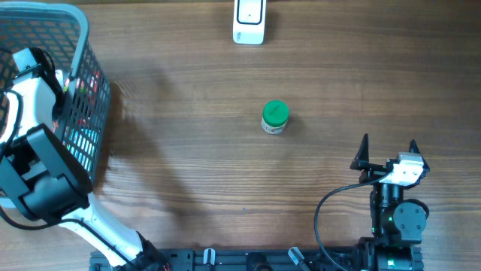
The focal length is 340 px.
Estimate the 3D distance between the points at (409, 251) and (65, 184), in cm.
60.9
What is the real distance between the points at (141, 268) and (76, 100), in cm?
42.5
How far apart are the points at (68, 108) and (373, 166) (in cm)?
68.7
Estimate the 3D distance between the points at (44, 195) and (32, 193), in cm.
1.7
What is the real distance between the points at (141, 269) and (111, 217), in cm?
13.9
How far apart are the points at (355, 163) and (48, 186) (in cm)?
55.1
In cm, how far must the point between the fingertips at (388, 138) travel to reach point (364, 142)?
6.1
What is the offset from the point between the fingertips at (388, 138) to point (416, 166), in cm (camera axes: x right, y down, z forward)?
3.8, 5.8, -4.2
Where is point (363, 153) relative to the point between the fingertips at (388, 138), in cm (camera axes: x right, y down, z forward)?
-6.8, 3.0, -3.5
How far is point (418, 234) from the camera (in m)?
0.576
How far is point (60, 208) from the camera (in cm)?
51.7
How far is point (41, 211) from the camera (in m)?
0.502
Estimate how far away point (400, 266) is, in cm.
62.4
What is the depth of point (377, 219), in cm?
66.5
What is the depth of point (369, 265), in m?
0.639
